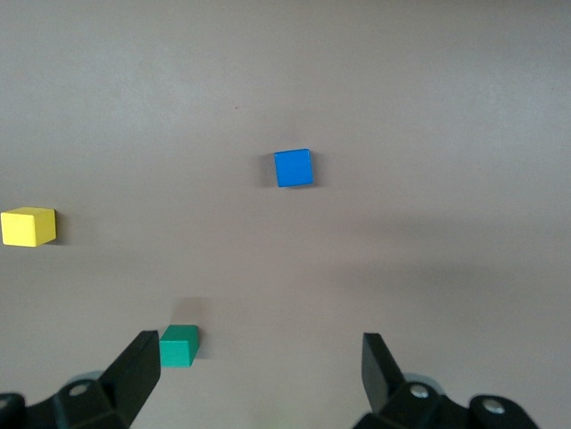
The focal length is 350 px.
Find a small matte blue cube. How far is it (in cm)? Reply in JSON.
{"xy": [293, 169], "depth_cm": 49.0}
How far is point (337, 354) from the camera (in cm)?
61.0
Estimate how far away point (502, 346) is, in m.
0.603
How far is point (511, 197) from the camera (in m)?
0.547
